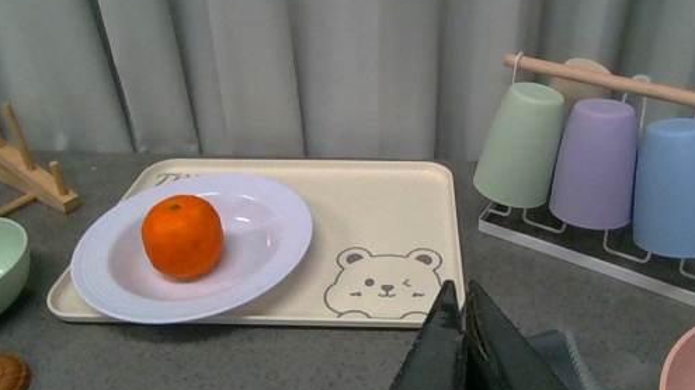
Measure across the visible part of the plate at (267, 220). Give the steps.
Actual size ≈ 21.7 cm
Opposite edges: (73, 278), (310, 219)
Size in pixels = √((310 − 73)² + (278 − 219)²) = 244 px
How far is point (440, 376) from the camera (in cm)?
7.5
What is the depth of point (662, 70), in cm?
68.9
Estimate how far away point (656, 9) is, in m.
0.671
